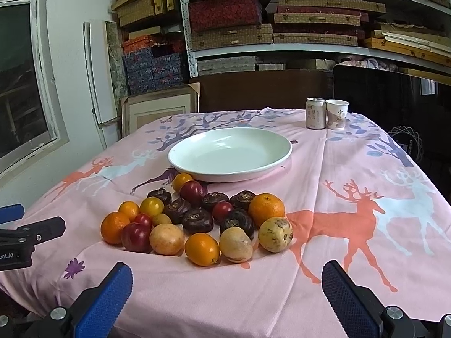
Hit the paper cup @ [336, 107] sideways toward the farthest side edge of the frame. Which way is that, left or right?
left
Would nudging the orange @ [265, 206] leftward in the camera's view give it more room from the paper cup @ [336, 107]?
yes
